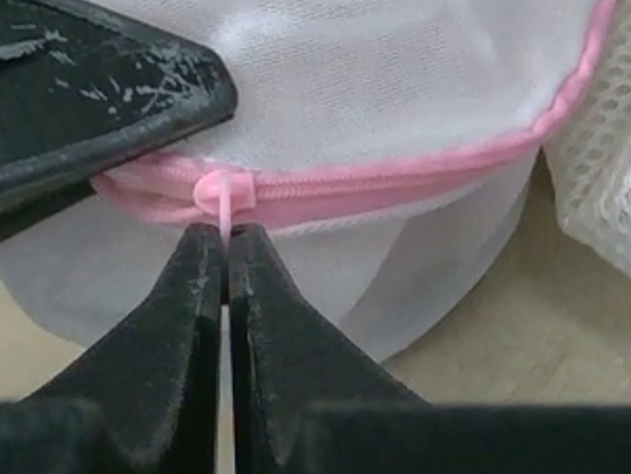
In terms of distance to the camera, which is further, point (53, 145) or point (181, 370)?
point (53, 145)

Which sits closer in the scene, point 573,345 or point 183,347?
point 183,347

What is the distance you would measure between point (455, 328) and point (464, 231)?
0.195ft

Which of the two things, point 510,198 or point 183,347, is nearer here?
point 183,347

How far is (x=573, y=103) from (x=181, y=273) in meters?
0.100

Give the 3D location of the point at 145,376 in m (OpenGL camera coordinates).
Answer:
(-0.016, -0.013, -0.085)

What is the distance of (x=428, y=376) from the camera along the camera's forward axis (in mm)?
255

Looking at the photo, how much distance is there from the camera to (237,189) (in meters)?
0.154

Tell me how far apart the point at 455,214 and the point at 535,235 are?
0.066 meters

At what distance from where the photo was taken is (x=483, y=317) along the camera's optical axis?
25.3cm

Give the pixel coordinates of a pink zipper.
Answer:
(378,187)

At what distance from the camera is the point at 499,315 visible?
25.1 centimetres

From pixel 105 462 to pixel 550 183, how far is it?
0.740ft

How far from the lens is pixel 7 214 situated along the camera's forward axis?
16.0 centimetres

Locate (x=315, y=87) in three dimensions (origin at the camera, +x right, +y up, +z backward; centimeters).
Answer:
(0.0, 2.8, -16.9)

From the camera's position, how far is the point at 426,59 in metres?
0.175

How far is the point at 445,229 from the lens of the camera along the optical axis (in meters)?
0.194

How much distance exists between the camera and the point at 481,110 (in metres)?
0.179
